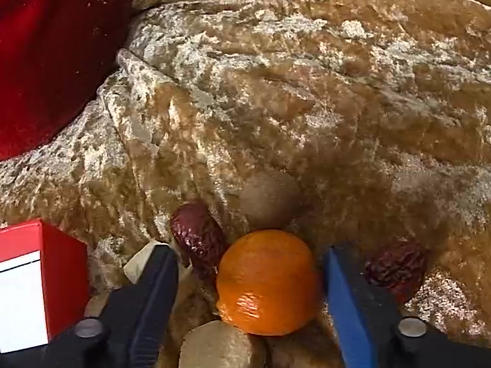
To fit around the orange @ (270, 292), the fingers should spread 3.2 cm.
